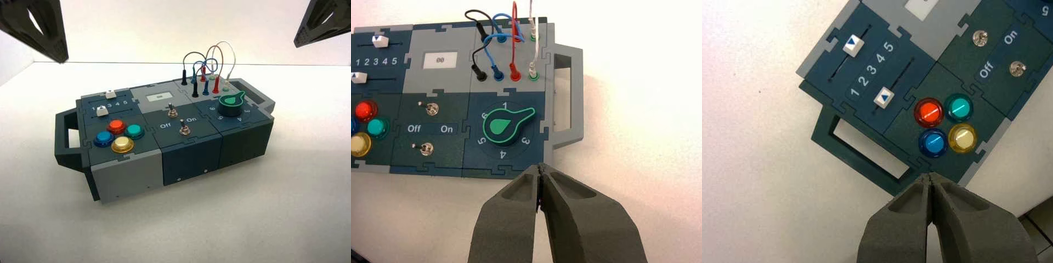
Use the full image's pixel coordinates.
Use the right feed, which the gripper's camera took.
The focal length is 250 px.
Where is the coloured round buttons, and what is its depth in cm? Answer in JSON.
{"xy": [928, 112], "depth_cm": 26.3}
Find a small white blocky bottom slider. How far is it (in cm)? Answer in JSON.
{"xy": [884, 98], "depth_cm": 26.0}
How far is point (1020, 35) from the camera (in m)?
0.28
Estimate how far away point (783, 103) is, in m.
0.34
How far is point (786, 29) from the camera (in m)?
0.33
